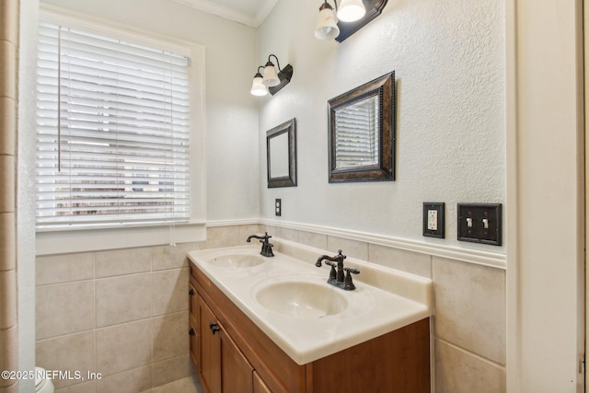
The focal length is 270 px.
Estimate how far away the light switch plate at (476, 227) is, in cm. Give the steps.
Edges: (457, 224), (502, 224)
Physical span ~ 13.9 cm
Span in the image = 502 - 457 = 45 px
Distance from the camera = focal length * physical span / span in the image = 270 * 13.9 / 45 = 83.4 cm
